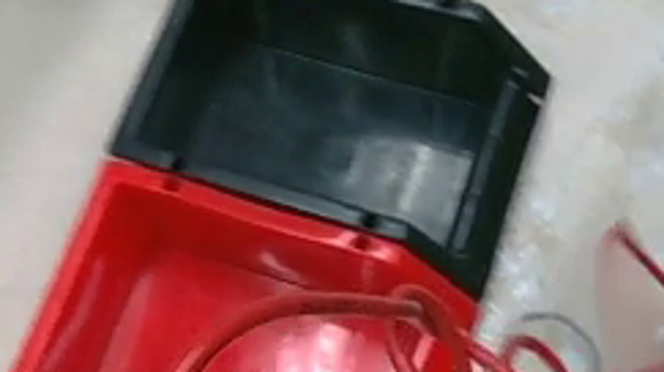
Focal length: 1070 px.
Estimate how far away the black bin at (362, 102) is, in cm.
50.4
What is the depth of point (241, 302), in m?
0.53
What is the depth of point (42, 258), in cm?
56.0
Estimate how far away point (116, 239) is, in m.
0.50
